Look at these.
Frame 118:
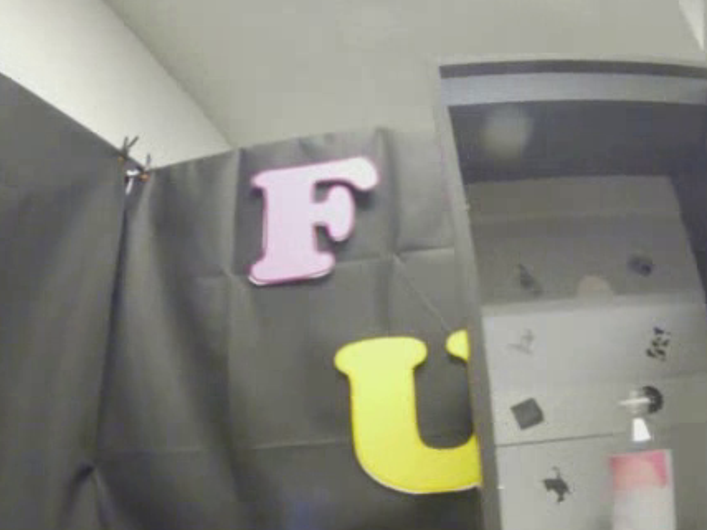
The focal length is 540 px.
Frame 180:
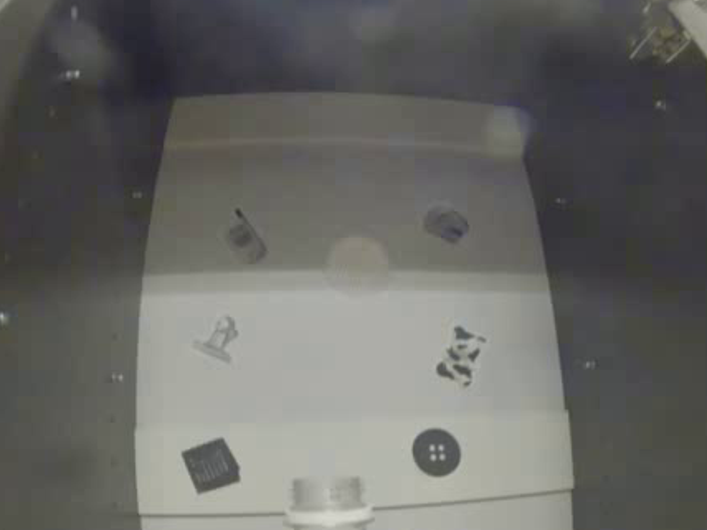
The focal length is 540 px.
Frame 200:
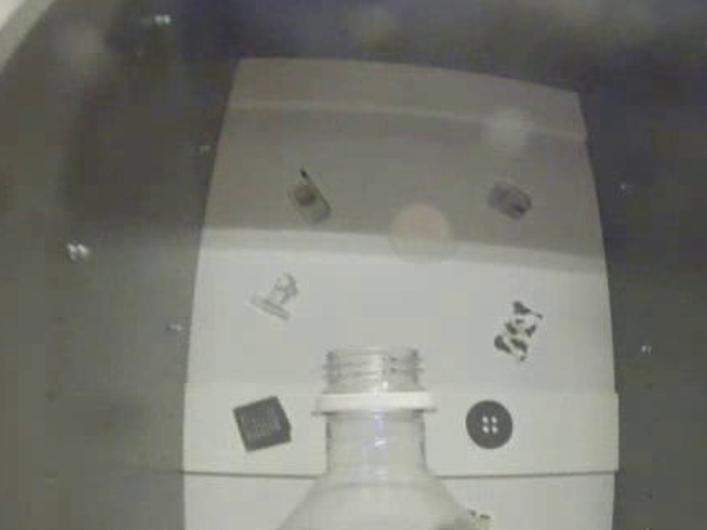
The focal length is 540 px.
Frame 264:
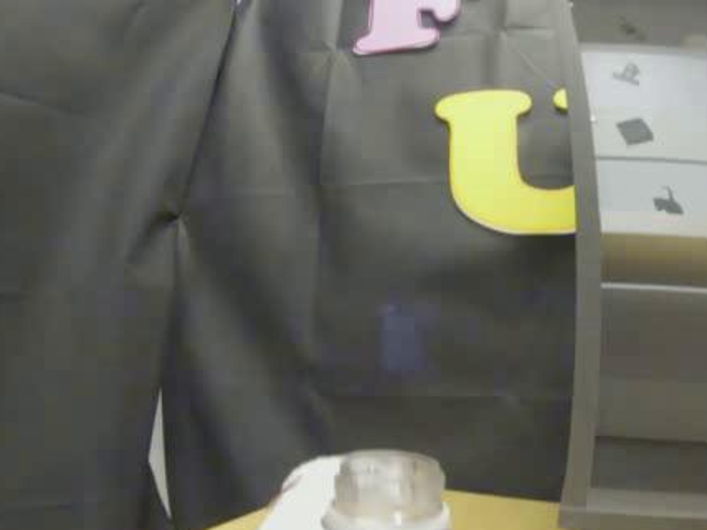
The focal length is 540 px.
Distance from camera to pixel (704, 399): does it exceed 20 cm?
Yes
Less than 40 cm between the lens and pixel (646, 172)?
No
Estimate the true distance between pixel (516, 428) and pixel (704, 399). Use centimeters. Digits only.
31.2
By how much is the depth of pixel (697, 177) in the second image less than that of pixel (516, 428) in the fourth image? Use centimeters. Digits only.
45.4
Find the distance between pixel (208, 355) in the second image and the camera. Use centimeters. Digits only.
42.7
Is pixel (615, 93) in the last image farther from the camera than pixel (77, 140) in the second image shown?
Yes
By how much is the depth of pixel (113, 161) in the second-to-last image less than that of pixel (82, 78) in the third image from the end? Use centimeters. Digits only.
5.1
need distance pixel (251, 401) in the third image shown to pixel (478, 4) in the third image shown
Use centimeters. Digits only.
44.6
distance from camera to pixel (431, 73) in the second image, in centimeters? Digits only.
52.8
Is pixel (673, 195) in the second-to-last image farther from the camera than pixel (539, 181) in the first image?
No
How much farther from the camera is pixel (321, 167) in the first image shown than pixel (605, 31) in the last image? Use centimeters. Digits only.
59.0
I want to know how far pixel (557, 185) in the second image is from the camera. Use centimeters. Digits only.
47.6
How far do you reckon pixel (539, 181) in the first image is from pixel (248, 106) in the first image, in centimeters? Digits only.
237.1
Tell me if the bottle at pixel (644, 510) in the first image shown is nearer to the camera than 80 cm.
Yes
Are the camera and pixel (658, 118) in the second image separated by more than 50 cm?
No
